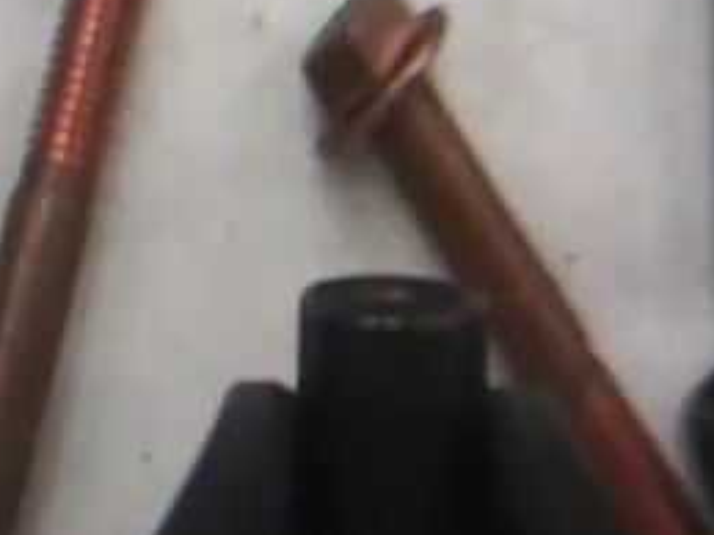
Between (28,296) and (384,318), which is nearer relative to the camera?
(384,318)

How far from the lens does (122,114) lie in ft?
0.51

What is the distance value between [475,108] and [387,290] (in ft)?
0.18

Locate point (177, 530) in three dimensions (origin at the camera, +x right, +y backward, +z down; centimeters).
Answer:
(-1.2, -10.1, 1.8)

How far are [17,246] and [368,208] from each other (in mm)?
39

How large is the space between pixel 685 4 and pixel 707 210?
0.081 ft

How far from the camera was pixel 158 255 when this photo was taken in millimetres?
158

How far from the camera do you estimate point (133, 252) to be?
0.517 ft

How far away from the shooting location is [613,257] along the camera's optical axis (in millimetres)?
165

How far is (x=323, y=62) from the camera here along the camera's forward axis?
0.481 feet

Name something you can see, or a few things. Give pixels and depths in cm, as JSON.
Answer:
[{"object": "black sleeve", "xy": [390, 332], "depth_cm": 10.2}]

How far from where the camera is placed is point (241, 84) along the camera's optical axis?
0.510ft

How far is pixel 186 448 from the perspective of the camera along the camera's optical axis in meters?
0.16

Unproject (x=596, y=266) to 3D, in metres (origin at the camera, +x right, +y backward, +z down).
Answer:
(0.028, -0.165, 0.000)

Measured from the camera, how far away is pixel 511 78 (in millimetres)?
160

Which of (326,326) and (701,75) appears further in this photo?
(701,75)

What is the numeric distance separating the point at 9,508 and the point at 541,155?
69 mm
